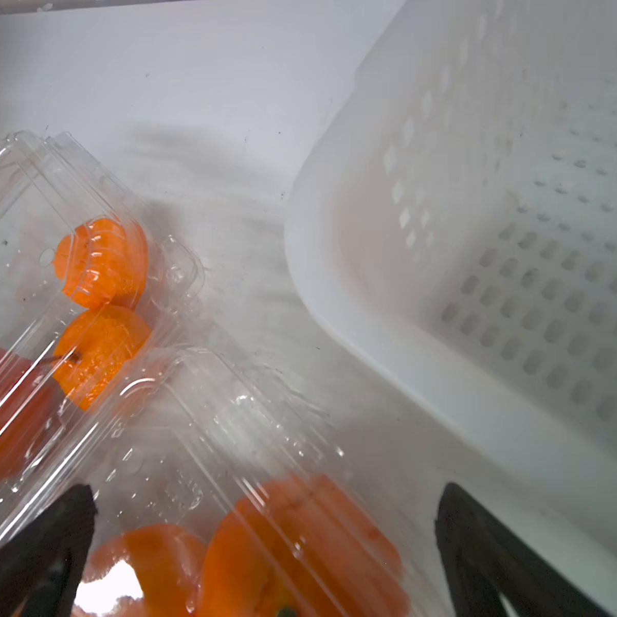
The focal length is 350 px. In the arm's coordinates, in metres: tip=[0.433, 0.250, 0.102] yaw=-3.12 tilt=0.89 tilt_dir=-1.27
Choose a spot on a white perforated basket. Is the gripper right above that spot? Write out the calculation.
White perforated basket: at (522, 268)
Going straight down, the gripper lands at: (322, 480)
Gap right in the image ≈ 0.105 m
Gap up in the image ≈ 0.092 m
Image right, in the arm's axes = (cos(yaw), sin(yaw)) = (cos(-3.12), sin(-3.12)) = (-1.000, -0.022)
Image up, in the arm's axes = (-sin(yaw), cos(yaw)) = (0.022, -1.000)
Move = gap right × image right + gap up × image up = 0.105 × (-1.000, -0.022) + 0.092 × (0.022, -1.000) = (-0.103, -0.094) m
Goal = tip + move = (0.433, 0.250) + (-0.103, -0.094) = (0.330, 0.156) m
Distance to move = √((-0.103)² + (-0.094)²) = 0.139 m
Lined up (within 0.02 m)? 0.139 ≥ 0.02, so no
